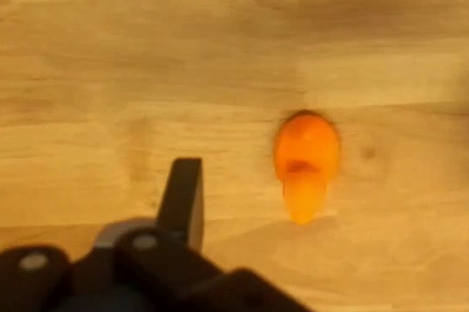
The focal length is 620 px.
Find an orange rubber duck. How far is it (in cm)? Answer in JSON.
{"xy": [307, 139], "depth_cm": 34.1}
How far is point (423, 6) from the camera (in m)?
0.323
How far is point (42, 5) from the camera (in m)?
0.344
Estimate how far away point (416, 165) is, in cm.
36.8
